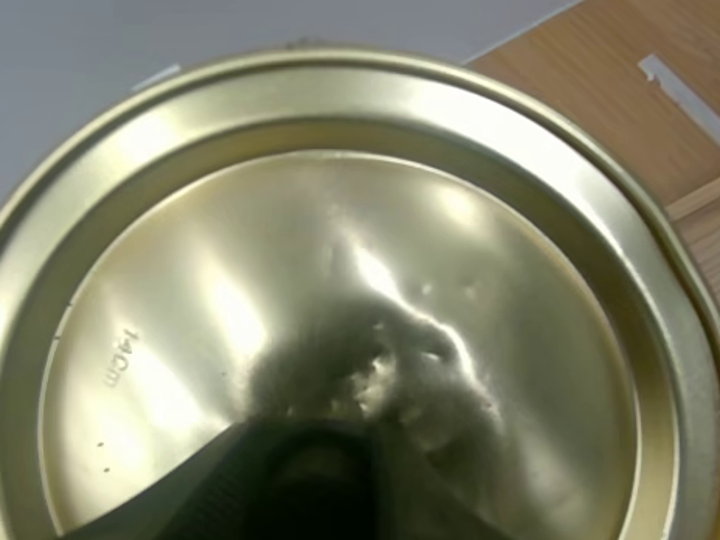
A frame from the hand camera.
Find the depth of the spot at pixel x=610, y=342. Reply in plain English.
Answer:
The spot at pixel x=610, y=342 sits about 14.1 centimeters away.
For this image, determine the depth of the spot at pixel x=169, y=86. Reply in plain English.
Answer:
I'd say 14.4 centimeters.
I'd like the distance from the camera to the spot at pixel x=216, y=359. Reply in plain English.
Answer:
I'd estimate 14.4 centimeters.
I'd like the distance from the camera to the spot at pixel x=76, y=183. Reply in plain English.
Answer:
Depth: 14.4 centimeters.
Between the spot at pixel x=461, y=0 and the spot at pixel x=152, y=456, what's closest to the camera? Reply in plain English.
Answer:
The spot at pixel x=152, y=456 is closer to the camera.
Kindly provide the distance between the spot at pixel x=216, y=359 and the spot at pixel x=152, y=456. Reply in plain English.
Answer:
Looks like 2.8 centimeters.
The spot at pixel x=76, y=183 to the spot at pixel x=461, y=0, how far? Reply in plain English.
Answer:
roughly 25.4 centimeters
